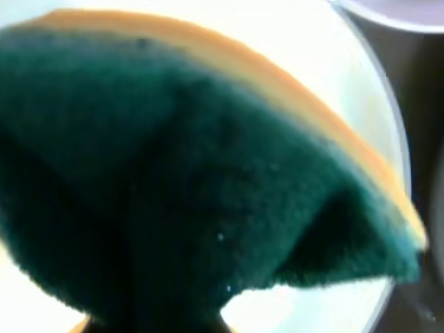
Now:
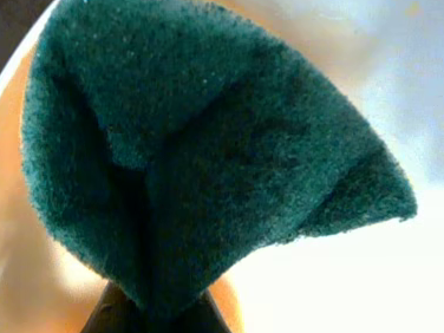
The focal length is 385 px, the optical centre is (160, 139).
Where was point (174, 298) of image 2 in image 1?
on the gripper
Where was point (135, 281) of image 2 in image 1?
on the gripper
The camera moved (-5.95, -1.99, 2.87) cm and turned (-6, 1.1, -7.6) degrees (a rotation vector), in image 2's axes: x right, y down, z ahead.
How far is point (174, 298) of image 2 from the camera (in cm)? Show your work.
Same point in image 1: it moves with the camera, so can't triangulate
Estimated depth ≈ 7.1 cm
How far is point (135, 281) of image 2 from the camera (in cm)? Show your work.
Same point in image 1: it moves with the camera, so can't triangulate
Estimated depth ≈ 7.6 cm
